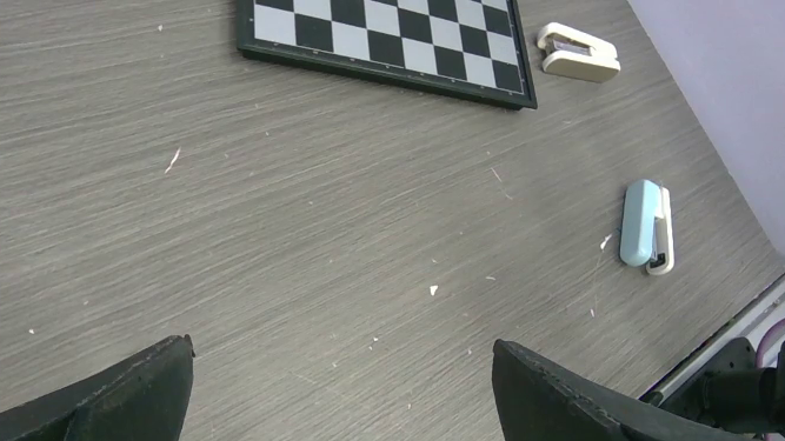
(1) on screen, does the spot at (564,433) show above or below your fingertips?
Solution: Below
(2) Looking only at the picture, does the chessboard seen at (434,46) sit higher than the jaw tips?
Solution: Yes
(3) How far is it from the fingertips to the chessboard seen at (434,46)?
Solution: Around 0.447 m
